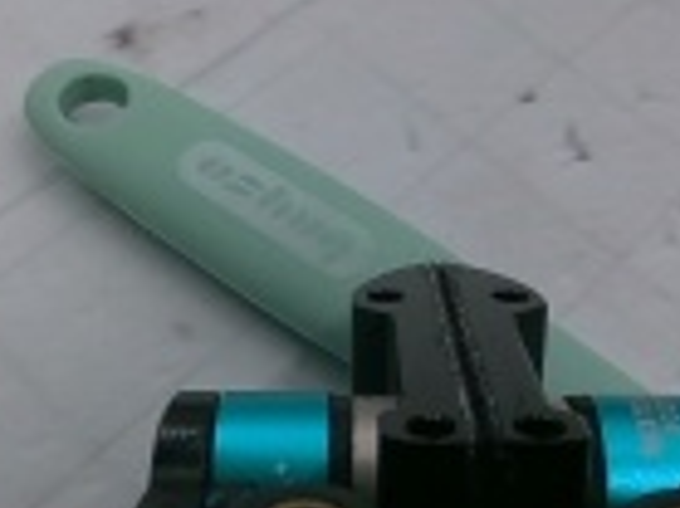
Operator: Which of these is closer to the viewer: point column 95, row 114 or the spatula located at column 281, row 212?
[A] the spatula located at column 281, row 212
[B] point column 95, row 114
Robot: [A] the spatula located at column 281, row 212
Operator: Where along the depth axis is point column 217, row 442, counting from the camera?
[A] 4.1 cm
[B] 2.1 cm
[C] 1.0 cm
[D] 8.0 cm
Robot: [D] 8.0 cm
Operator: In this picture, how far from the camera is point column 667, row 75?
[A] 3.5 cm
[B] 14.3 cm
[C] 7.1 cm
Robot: [B] 14.3 cm
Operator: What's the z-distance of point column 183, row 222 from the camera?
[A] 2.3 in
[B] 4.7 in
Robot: [B] 4.7 in
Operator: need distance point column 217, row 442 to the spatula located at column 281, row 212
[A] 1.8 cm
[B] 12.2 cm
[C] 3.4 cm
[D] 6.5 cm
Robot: [C] 3.4 cm
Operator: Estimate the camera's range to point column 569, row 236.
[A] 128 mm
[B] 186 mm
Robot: [A] 128 mm
